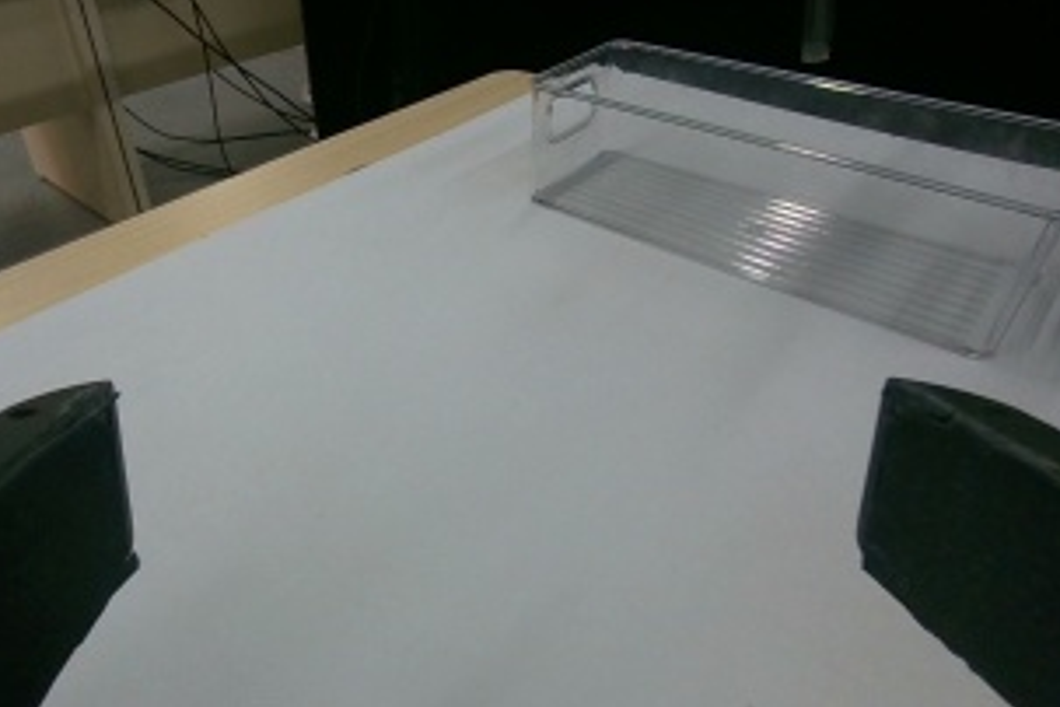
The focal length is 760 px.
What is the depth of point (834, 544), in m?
0.261
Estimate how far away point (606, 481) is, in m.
0.287
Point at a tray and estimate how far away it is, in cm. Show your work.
Position in the image: (879, 201)
Endpoints: (533, 148), (1052, 246)
Apparent size = √((1052 − 533)² + (246 − 148)²) = 528 px
Physical size ≈ 24.9 cm
Distance = focal length × physical size ÷ apparent size = 760 × 24.9 ÷ 528 = 35.8 cm
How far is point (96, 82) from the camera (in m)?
1.573
